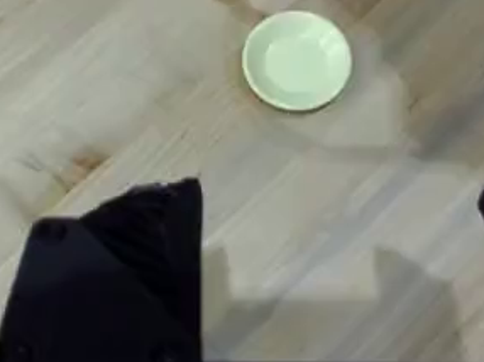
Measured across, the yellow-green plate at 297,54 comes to 8 centimeters.
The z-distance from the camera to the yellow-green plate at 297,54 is 46 centimeters.
